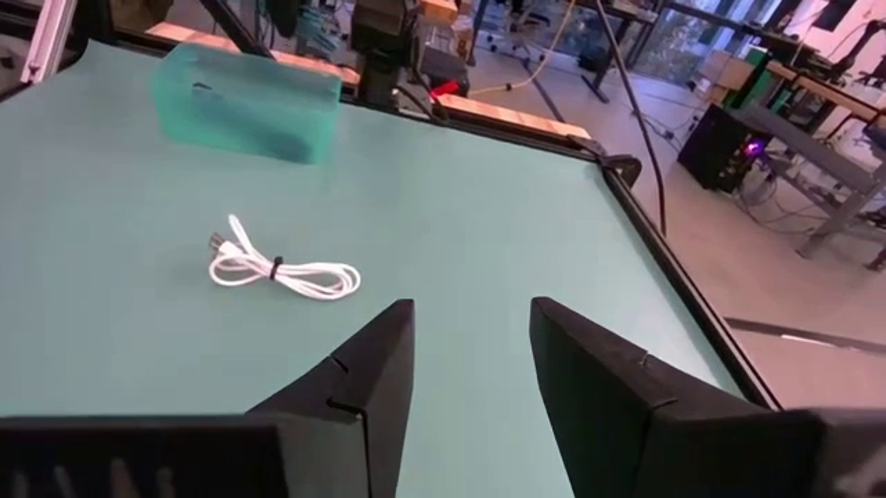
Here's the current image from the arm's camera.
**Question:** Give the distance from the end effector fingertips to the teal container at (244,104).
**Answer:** Around 436 millimetres, I'd say.

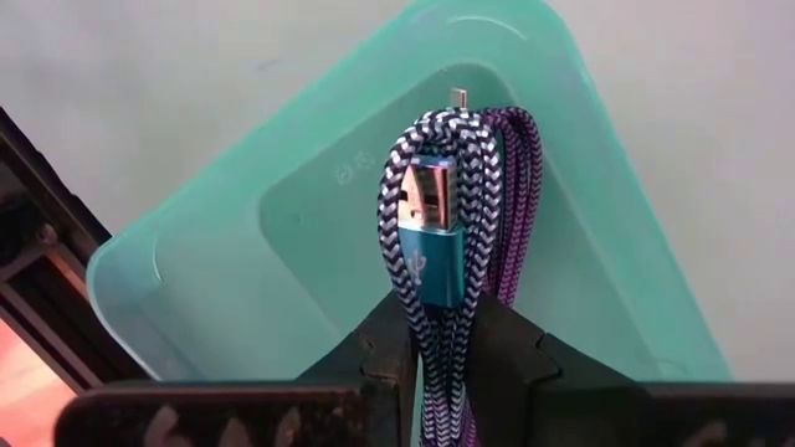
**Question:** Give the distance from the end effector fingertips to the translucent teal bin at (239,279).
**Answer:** Around 105 millimetres, I'd say.

